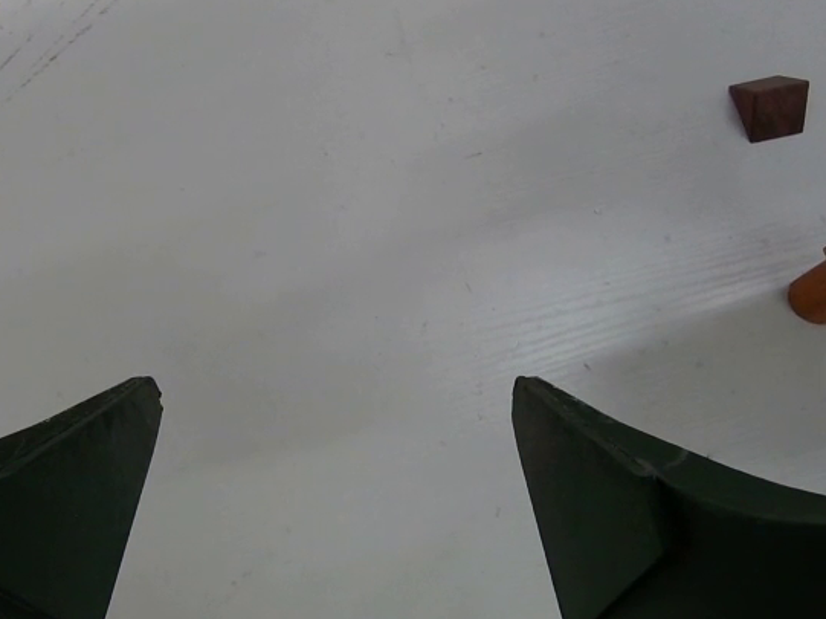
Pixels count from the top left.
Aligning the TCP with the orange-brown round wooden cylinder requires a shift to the right.
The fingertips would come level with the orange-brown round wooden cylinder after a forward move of 0.12 meters.
